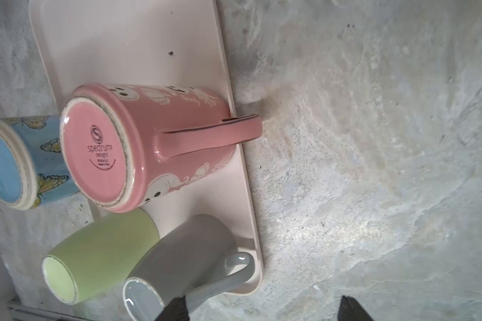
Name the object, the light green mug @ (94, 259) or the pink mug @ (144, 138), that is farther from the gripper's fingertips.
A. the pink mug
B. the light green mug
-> B.
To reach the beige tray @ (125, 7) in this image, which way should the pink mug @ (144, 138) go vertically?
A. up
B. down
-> A.
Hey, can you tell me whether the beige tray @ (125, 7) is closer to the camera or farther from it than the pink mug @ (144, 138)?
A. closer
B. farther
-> B.
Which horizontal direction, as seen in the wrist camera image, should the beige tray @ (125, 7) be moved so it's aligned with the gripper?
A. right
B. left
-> A.
